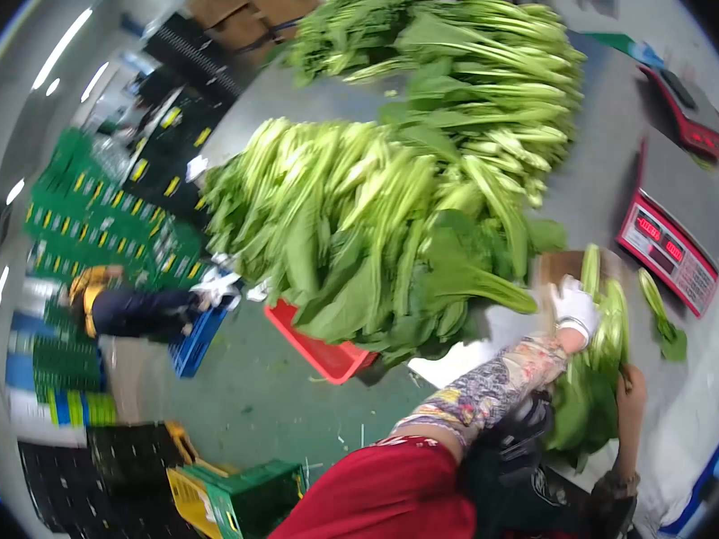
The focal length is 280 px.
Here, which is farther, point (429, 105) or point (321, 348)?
point (321, 348)

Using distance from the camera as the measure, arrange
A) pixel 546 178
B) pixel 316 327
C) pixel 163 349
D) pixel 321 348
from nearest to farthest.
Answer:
pixel 316 327, pixel 546 178, pixel 321 348, pixel 163 349

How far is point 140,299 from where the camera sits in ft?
4.509

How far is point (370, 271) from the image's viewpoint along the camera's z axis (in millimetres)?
377

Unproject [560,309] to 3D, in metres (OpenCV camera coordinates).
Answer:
(0.323, 0.063, 0.353)

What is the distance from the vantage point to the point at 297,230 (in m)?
0.407

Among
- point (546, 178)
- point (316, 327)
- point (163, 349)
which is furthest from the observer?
point (163, 349)

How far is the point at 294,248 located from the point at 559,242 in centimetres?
47.7

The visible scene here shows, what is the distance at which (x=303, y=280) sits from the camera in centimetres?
37.2

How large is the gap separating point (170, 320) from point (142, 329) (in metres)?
0.274

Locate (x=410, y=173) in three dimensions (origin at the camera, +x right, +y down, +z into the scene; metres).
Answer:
(0.078, -0.146, 0.398)

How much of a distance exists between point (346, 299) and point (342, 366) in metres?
0.962

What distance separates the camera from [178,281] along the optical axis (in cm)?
166.4

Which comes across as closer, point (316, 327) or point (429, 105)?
point (316, 327)

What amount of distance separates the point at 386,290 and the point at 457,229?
0.137 m

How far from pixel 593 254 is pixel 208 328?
87.54 inches

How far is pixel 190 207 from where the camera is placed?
169.6 cm

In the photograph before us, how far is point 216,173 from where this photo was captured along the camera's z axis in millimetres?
707

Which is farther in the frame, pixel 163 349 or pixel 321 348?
pixel 163 349

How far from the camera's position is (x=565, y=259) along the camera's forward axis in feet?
1.444

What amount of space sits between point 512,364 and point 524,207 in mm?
316

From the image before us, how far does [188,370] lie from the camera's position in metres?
1.926

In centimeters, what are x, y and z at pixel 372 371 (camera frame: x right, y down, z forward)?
(6.6, 52.8, 135.9)
